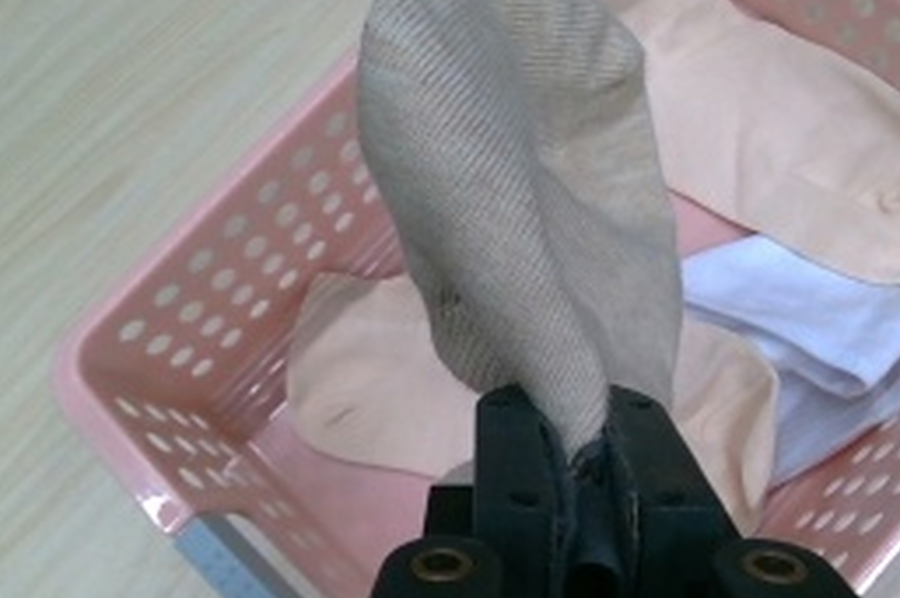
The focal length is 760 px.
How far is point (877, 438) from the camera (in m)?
0.261
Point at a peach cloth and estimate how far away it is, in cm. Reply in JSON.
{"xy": [803, 152], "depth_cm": 29.5}
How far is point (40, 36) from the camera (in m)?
0.332
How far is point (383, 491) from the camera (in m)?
0.289
